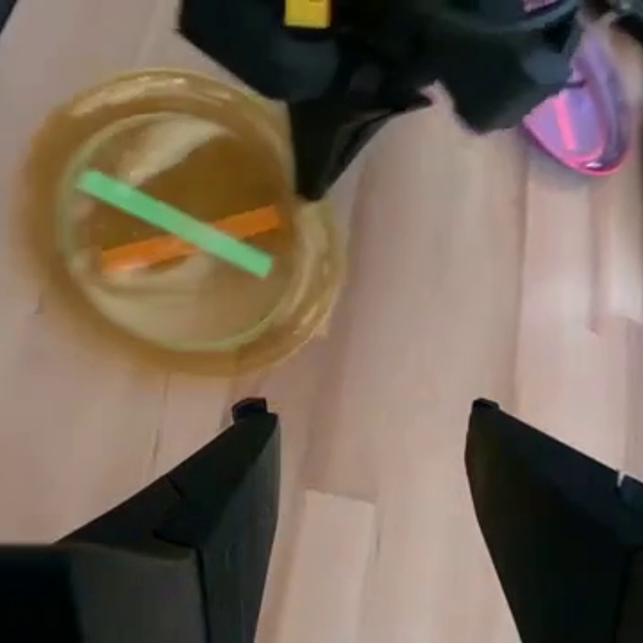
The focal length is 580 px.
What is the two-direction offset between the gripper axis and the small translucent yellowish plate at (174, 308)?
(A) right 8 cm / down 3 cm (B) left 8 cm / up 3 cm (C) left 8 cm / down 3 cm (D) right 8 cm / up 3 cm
(C)
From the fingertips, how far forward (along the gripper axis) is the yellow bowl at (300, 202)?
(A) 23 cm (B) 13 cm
(A)
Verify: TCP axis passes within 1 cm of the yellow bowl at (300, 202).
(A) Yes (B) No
(B)
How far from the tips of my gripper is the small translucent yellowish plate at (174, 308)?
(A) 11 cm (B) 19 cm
(B)
